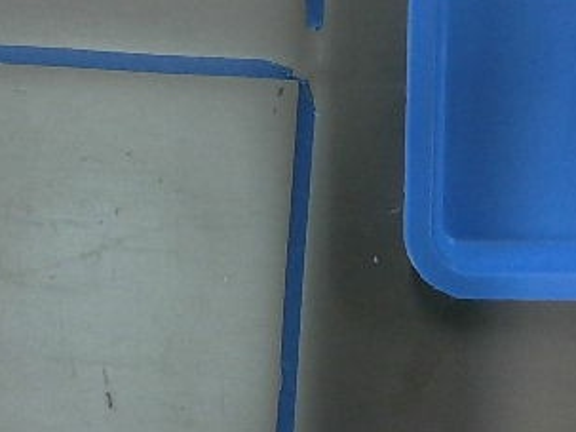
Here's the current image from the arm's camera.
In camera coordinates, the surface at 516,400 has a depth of 51.8 cm.
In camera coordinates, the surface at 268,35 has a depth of 47.4 cm.
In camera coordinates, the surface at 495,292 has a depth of 47.2 cm.
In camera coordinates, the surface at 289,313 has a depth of 50.7 cm.
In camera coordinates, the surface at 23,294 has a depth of 50.5 cm.
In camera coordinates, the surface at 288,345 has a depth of 51.1 cm.
